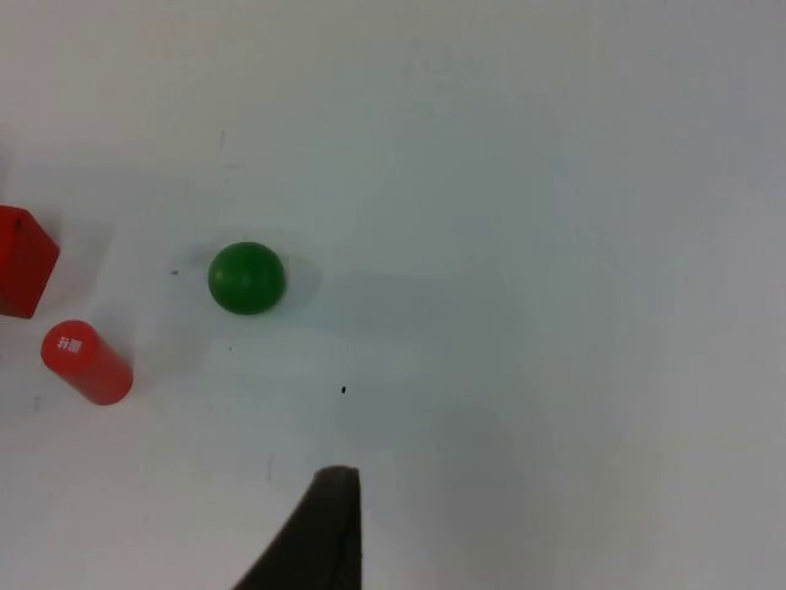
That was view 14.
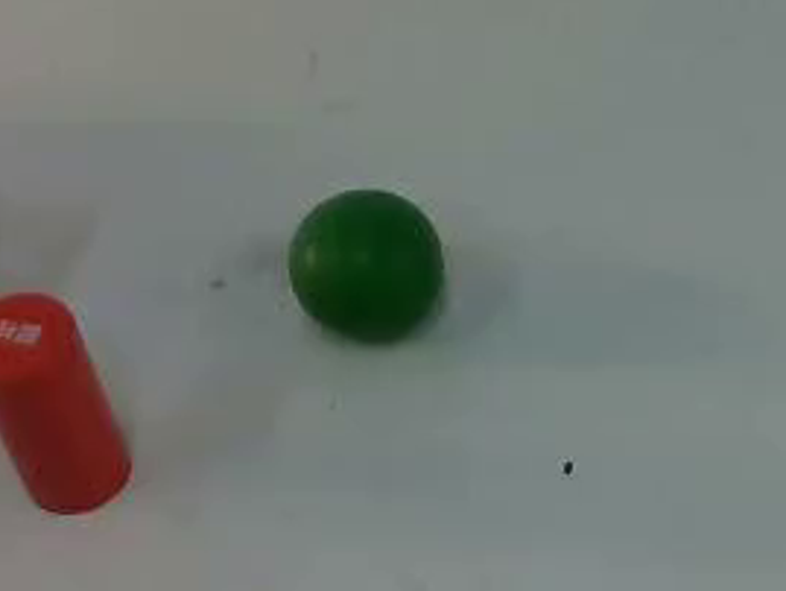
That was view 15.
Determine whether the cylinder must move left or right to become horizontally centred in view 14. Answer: right
